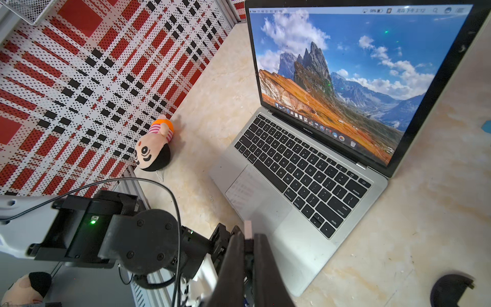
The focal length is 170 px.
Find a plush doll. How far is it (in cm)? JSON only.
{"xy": [152, 151], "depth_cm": 51.6}
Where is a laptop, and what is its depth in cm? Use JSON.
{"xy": [355, 68], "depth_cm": 21.4}
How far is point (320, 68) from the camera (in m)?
0.253
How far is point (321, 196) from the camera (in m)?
0.292
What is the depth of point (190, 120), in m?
0.611
